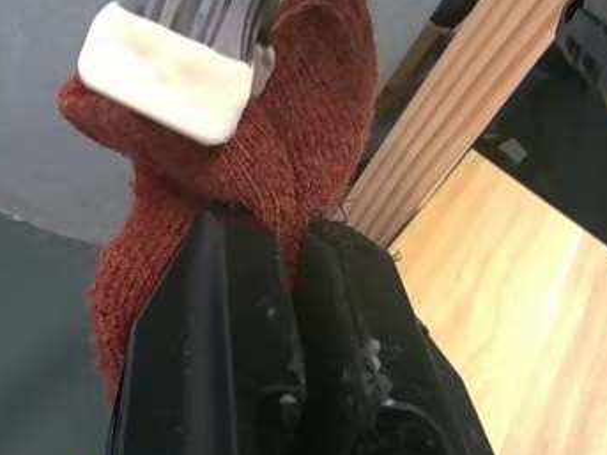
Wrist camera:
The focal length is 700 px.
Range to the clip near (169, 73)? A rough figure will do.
3 in
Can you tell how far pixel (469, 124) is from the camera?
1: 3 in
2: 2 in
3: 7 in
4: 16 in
4
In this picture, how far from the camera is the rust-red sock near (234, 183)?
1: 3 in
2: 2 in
1
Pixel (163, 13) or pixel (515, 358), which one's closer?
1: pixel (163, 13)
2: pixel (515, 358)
1
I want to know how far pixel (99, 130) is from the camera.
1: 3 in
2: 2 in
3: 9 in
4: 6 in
1
